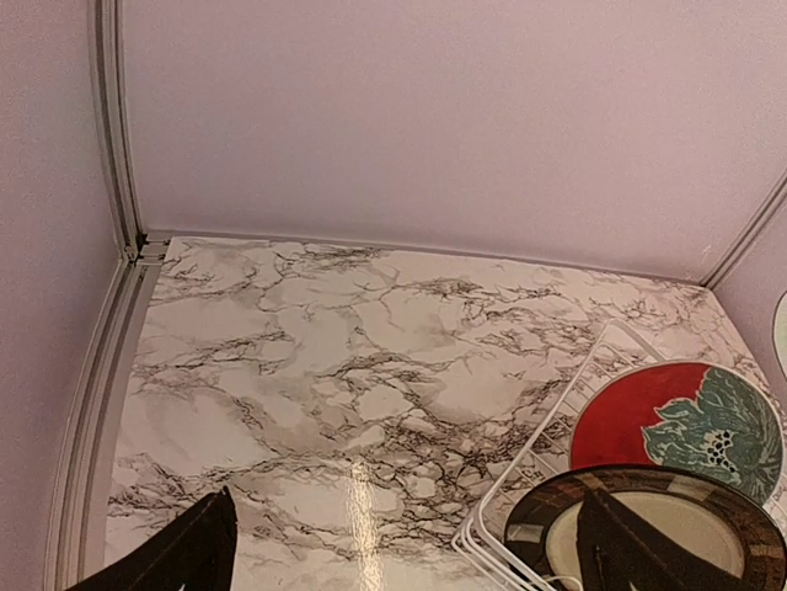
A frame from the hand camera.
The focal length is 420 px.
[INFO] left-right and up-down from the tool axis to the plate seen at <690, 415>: 25.6 centimeters right and 12.8 centimeters down
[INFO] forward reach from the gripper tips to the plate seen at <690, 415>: 16.9 centimeters
